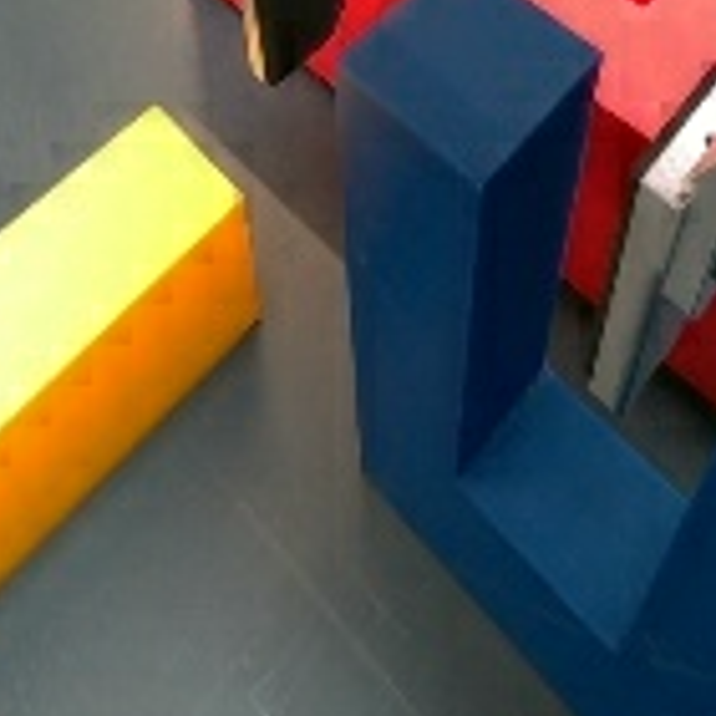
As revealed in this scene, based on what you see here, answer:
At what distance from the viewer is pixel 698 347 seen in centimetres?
19.4

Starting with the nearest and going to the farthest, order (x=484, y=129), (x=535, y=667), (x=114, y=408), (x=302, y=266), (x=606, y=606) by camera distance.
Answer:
(x=484, y=129), (x=606, y=606), (x=535, y=667), (x=114, y=408), (x=302, y=266)

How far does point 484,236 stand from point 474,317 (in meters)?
0.015

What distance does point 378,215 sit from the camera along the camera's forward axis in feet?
0.442

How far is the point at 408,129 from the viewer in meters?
0.116

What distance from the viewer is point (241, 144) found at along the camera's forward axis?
0.843 ft

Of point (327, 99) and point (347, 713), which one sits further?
point (327, 99)

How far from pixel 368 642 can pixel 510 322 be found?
7.3 cm

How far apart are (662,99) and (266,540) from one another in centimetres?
12.4

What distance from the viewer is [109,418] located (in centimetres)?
19.8

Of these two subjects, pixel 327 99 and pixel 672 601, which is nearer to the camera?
pixel 672 601

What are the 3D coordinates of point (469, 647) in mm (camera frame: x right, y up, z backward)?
(26, -50, -183)

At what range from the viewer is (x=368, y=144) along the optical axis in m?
0.127

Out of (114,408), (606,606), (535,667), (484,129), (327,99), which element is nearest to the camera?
(484,129)

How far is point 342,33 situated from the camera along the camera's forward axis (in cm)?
24.4

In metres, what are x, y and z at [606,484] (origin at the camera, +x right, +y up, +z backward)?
(0.051, -0.020, -0.160)

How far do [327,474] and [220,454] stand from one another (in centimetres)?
2.8

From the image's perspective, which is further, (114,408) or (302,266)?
(302,266)

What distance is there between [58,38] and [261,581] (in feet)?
0.580

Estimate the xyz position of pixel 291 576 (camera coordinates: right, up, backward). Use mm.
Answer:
(-16, -39, -193)

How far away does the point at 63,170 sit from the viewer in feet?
0.841

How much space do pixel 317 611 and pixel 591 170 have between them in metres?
0.105

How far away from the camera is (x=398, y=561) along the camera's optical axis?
193 mm
